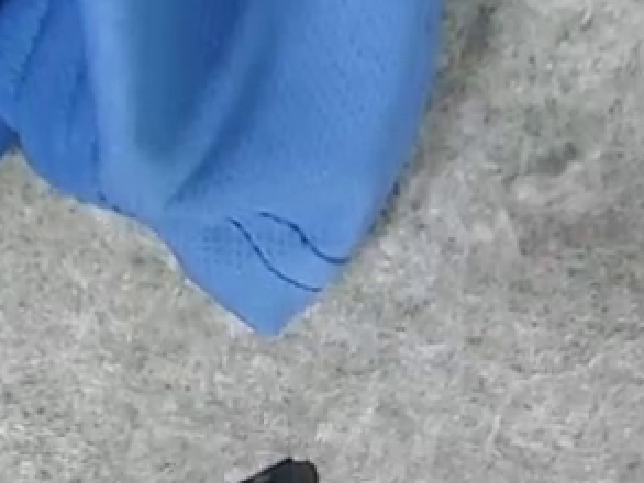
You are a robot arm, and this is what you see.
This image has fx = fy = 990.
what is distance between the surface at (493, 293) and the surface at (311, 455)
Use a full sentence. The Euclidean distance from the surface at (493, 293) to the surface at (311, 455) measures 4.8 cm.
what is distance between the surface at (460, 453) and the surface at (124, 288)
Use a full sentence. The Euclidean distance from the surface at (460, 453) to the surface at (124, 288) measures 7.0 cm.
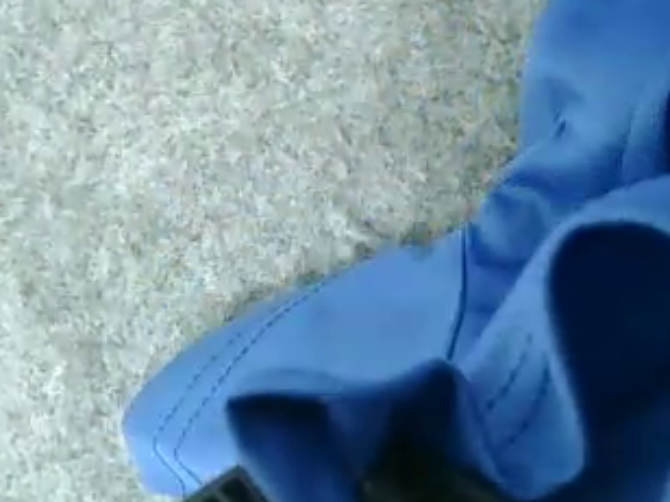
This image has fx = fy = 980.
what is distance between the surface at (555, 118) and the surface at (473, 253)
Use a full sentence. The Euclidean distance from the surface at (555, 118) to the surface at (473, 253) measures 3.6 cm.
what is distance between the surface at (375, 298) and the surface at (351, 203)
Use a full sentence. The Euclidean distance from the surface at (375, 298) to the surface at (351, 203) measures 3.8 cm.
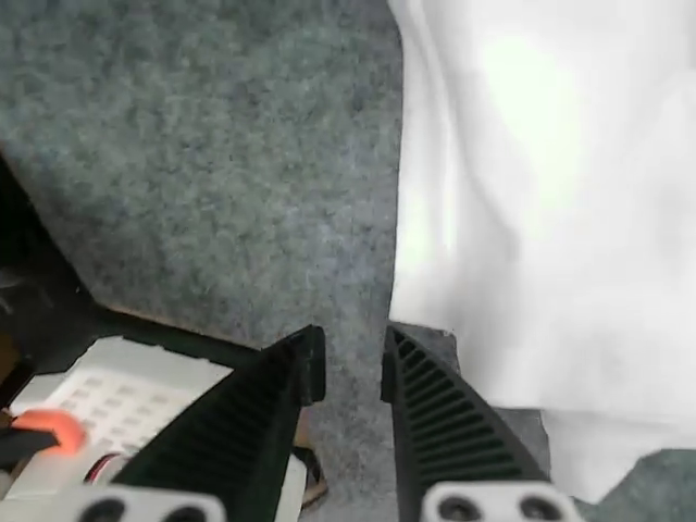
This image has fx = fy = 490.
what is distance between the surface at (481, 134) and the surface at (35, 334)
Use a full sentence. The Euclidean distance from the surface at (481, 134) to the surface at (35, 334) measures 15.6 cm.
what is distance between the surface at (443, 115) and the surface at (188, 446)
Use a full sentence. The Euclidean distance from the surface at (443, 115) to the surface at (188, 446) measures 9.0 cm.
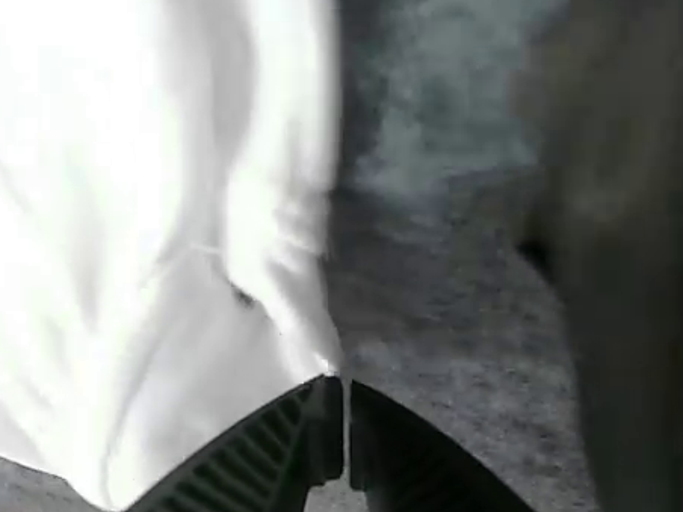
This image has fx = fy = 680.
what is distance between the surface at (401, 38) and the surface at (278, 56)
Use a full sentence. The Euclidean distance from the surface at (401, 38) to the surface at (278, 56) measures 1.6 cm.
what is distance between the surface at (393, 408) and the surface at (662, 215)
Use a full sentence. The Euclidean distance from the surface at (393, 408) to the surface at (662, 215) measures 5.7 cm.
